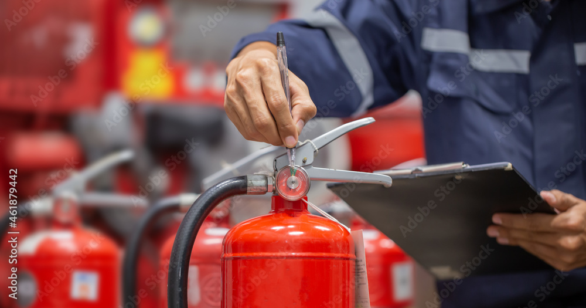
**Find the difference in distance from the camera, the spot at (399, 61) versus the clipboard @ (449, 215).**
23.3 cm

**Give me the depth of the clipboard clip @ (424, 168).**
92.9 cm

**Is the extinguisher handle lever @ (331, 173) nearer than 130 cm to the camera or not? Write 1 for yes and 0 for no.**
1

**How far from the camera would you say the spot at (438, 98) is?**
117.7 cm

**What's the z-distance of the spot at (455, 55) from the camera?**
115.4 cm

**Which is nearer to the camera, would you say: the spot at (535, 83) or the gauge dial @ (292, 183)?**
The gauge dial @ (292, 183)

